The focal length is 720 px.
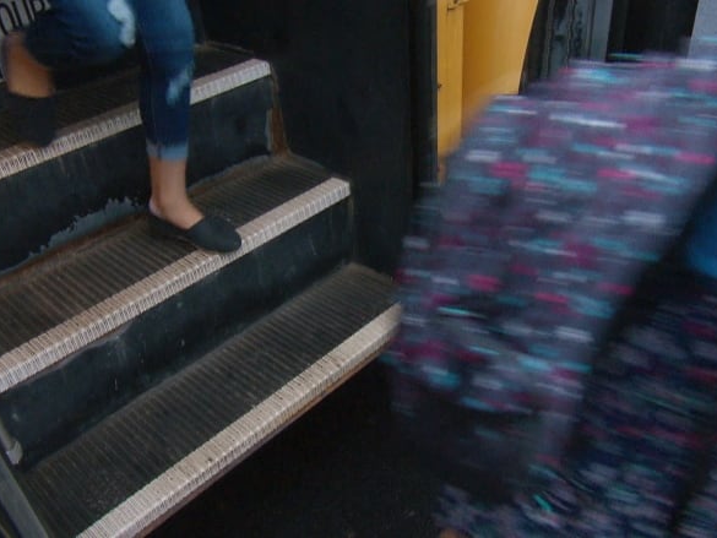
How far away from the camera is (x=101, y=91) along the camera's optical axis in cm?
205

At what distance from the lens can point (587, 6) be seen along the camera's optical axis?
224 centimetres

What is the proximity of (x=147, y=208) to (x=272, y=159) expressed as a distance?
17.2 inches

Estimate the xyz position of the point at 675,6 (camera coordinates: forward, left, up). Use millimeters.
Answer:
(2265, -1004, 830)

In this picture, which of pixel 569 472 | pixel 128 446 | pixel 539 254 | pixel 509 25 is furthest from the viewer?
pixel 509 25

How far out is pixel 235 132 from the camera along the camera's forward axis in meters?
2.10

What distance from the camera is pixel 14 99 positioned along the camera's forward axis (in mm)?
1712

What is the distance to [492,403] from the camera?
1.96ft

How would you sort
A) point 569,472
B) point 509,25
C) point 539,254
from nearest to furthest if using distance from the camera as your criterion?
point 539,254
point 569,472
point 509,25

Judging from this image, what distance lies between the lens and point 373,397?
6.96 ft

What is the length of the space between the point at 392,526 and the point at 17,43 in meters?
1.45

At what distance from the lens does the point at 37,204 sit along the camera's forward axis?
1748 mm

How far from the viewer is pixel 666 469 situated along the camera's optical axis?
2.25 feet

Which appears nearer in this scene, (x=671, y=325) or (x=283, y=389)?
(x=671, y=325)

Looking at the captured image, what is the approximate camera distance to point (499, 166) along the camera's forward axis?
2.00ft

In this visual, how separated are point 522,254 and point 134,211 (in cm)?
158

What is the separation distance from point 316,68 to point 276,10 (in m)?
0.20

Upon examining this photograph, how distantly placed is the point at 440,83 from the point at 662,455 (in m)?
1.34

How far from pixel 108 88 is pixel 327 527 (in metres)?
1.35

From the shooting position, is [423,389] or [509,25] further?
[509,25]

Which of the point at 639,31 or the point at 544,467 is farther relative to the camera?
the point at 639,31

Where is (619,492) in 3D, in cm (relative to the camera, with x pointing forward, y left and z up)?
(73, -26, -23)

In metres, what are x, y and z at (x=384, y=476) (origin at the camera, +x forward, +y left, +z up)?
(1.90, -0.07, -0.55)
